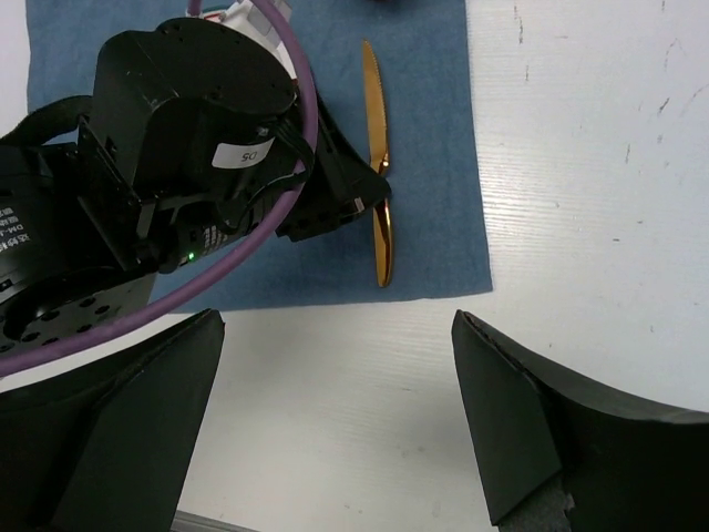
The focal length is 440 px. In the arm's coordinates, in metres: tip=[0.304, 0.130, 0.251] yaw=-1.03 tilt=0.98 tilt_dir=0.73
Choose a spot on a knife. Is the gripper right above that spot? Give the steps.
Knife: at (378, 166)
Spot straight below the gripper: (418, 309)
Error right in the image ≈ -0.033 m
Error up in the image ≈ 0.122 m
Image right, in the arm's axes = (cos(yaw), sin(yaw)) = (cos(-1.03), sin(-1.03)) = (0.515, -0.857)
Image up, in the arm's axes = (-sin(yaw), cos(yaw)) = (0.857, 0.515)
Move = error right · image right + error up · image up = -0.033 · (0.515, -0.857) + 0.122 · (0.857, 0.515) = (0.088, 0.091) m
Goal = tip + move = (0.304, 0.130) + (0.088, 0.091) = (0.392, 0.221) m
Distance to move = √(0.088² + 0.091²) = 0.127 m
Lined up (within 0.02 m)? 0.127 ≥ 0.02, so no
